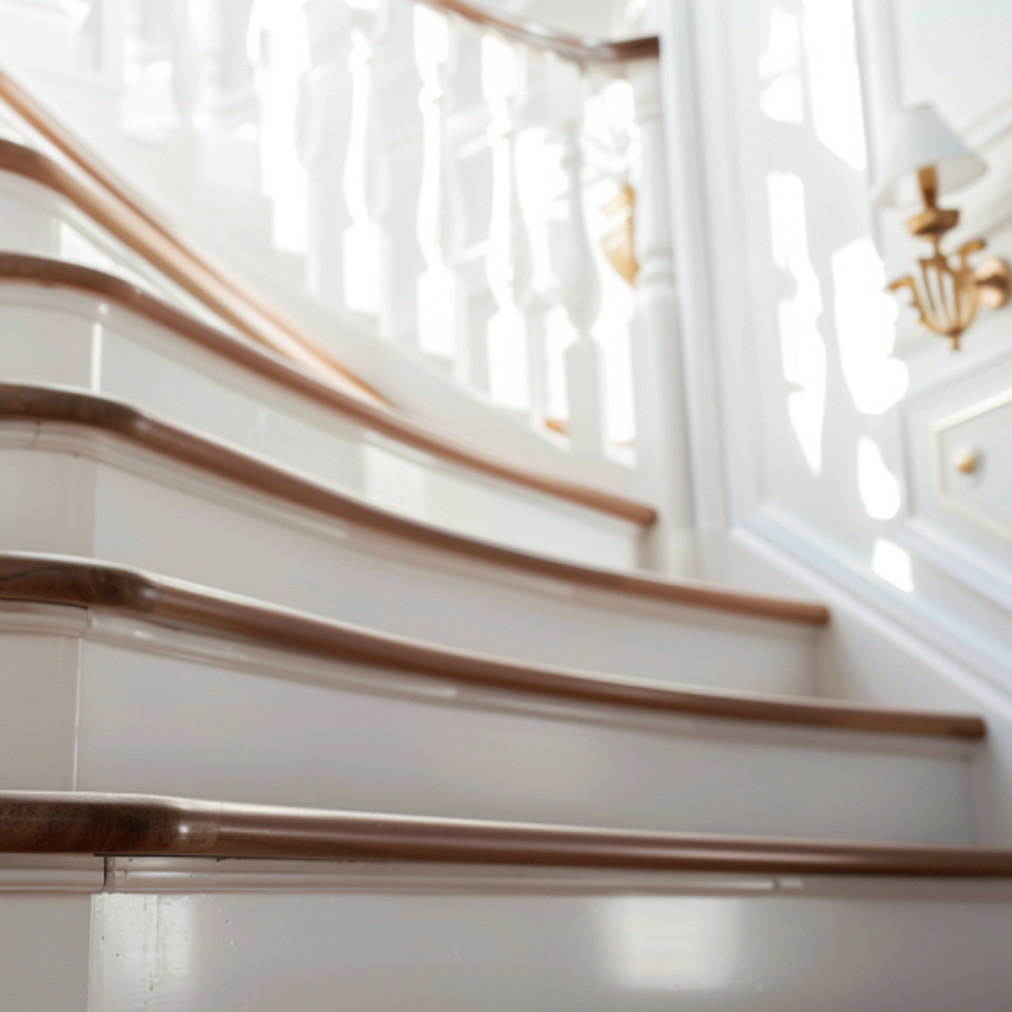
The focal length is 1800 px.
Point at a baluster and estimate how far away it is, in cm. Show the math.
Location: (660, 341)
Opposite edges: (642, 60), (674, 572)
Size in the image = √((674 - 642)² + (572 - 60)²) = 513 px
Physical size ≈ 77.4 cm
Distance from the camera = focal length · physical size / size in the image = 1800 · 77.4 / 513 = 271.6 cm
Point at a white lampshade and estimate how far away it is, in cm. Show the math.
Location: (922, 154)
Opposite edges: (871, 191), (956, 136)
Size in the image = √((956 - 871)² + (191 - 136)²) = 101 px
Physical size ≈ 12.6 cm
Distance from the camera = focal length · physical size / size in the image = 1800 · 12.6 / 101 = 224.6 cm
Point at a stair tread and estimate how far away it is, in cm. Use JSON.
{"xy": [358, 639], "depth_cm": 165.8}
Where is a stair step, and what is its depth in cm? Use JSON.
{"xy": [376, 713], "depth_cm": 169.4}
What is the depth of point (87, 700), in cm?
150.4
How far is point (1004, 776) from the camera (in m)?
2.136
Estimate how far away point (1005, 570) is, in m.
2.215
